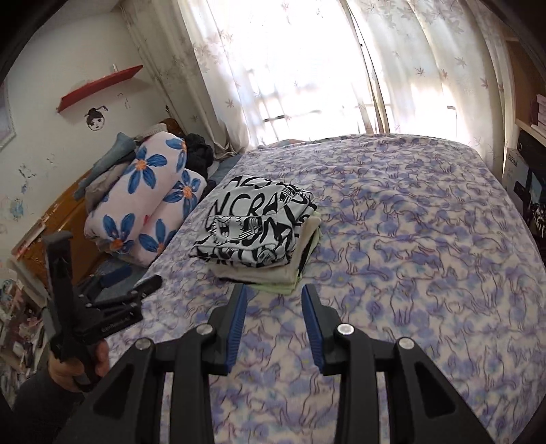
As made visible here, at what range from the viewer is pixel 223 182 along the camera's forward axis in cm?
114.2

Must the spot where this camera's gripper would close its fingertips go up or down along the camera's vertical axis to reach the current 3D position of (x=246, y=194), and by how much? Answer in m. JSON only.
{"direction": "up", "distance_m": 0.156}

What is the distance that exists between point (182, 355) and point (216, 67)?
1.497 meters

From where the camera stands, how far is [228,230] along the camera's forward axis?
553mm

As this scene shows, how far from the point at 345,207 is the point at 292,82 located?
927 millimetres

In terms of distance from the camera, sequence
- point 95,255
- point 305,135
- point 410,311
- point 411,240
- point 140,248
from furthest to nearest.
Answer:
point 305,135 → point 95,255 → point 140,248 → point 411,240 → point 410,311

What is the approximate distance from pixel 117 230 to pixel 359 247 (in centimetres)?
83.5

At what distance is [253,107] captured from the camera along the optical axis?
1.216 meters

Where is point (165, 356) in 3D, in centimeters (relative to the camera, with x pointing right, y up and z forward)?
(-4.5, -5.0, 6.8)

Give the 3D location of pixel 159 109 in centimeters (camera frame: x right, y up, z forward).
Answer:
(-95.0, 104.1, 131.9)

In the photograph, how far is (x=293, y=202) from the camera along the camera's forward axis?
0.541 metres

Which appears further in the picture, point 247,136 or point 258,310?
point 247,136

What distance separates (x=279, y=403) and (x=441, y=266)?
1.561ft

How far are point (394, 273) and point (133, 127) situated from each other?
177.8cm

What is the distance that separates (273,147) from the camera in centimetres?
132.1

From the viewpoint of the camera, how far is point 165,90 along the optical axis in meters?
1.141

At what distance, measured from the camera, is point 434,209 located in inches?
19.92

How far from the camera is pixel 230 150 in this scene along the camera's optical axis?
55.90 inches

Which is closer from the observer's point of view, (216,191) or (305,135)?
(216,191)

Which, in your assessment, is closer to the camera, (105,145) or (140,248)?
(140,248)

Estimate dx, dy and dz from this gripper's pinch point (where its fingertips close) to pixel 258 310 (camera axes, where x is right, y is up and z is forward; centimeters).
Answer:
(-4.1, -15.2, 36.8)

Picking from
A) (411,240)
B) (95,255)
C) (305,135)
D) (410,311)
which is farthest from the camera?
(305,135)

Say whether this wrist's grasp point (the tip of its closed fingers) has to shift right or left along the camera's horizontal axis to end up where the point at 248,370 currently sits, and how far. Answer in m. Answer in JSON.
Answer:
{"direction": "left", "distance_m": 0.057}

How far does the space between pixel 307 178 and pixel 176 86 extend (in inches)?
47.32

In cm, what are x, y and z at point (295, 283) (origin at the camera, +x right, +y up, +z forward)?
(5.4, -12.2, 51.7)

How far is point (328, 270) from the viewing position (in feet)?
1.709

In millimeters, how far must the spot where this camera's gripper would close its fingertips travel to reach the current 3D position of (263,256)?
332
